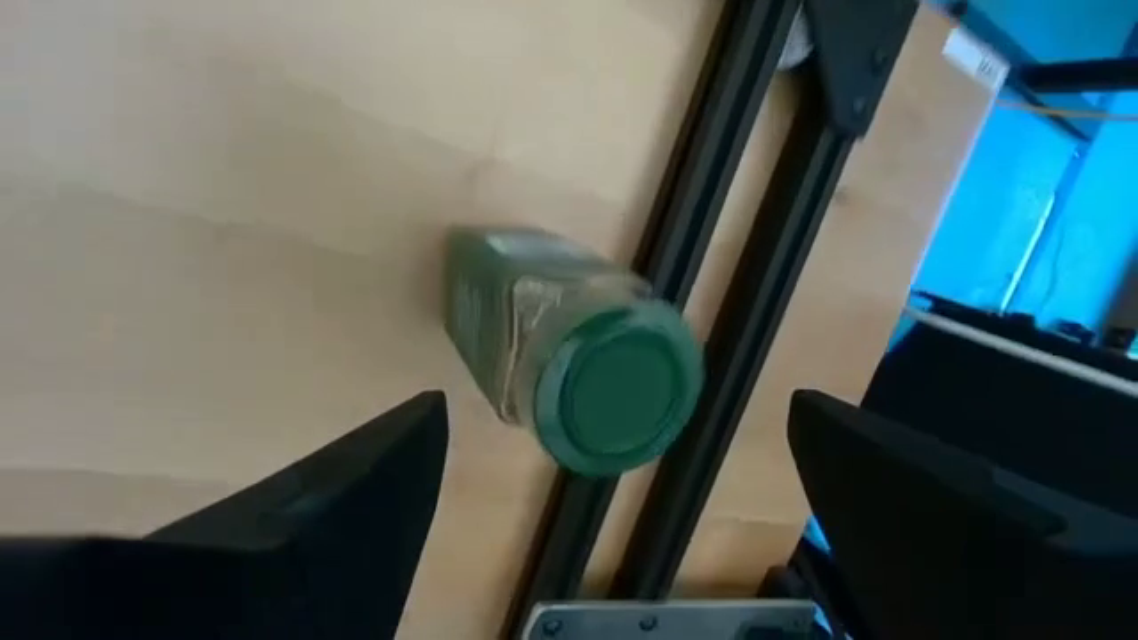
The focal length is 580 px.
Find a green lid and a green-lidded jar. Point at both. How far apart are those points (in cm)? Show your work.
Green lid: pixel (623, 372), depth ≈ 13.8 cm
Green-lidded jar: pixel (578, 349), depth ≈ 13.3 cm
Gap in the image plane ≈ 1.2 cm
Depth gap = 13.8 − 13.3 = 0.5 cm
Distance = √(gap in the image plane² + depth gap²) = √(1.2² + 0.5²) = 1.3 cm
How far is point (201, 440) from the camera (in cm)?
20.6
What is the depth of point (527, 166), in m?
0.224
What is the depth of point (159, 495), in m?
0.206
